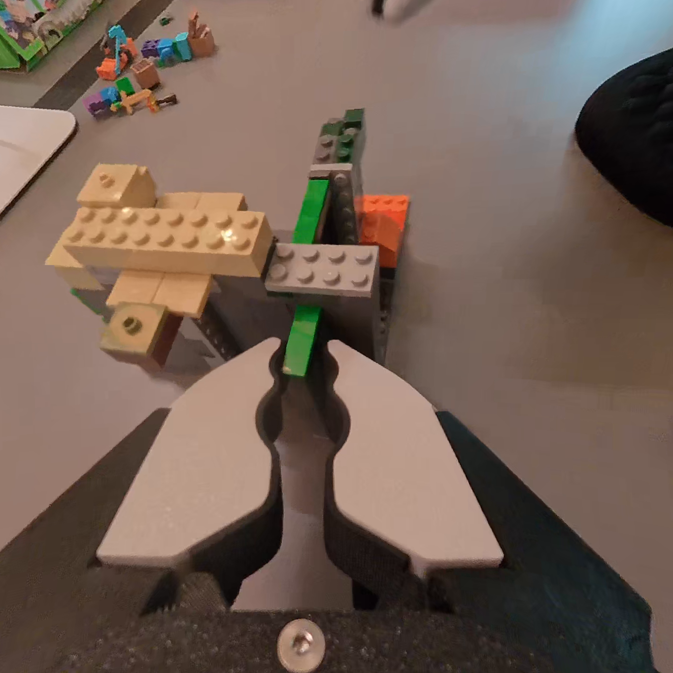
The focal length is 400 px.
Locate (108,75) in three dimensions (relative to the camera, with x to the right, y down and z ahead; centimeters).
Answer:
(-21.1, -23.5, 37.3)

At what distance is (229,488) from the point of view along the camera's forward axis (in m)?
0.070

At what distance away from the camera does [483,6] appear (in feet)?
1.133

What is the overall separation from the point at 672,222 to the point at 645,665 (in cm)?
22.6

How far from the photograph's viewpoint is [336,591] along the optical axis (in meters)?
0.146

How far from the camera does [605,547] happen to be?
0.479ft

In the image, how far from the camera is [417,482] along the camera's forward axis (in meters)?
0.076

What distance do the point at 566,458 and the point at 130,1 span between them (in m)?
0.604

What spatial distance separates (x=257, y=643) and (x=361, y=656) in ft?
0.042

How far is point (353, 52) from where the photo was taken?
1.116ft

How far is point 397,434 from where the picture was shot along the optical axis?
0.287ft

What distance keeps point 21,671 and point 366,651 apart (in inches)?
1.69

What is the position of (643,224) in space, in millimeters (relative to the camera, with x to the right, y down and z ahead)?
(153, -54, 219)

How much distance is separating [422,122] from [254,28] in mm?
214

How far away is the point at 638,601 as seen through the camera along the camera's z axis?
13.4 cm

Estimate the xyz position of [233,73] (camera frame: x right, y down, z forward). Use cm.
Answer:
(-8.9, -21.7, 35.1)

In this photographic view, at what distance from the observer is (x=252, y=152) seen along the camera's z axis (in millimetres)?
293
